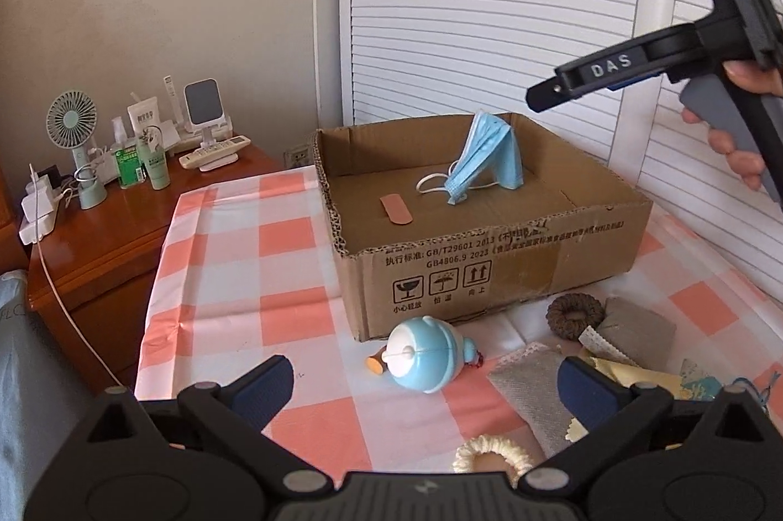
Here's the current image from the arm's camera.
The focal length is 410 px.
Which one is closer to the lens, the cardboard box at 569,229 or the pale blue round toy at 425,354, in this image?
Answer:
The pale blue round toy.
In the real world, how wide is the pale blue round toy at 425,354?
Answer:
Roughly 4.7 cm.
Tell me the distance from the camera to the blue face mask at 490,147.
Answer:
Roughly 37.9 cm.
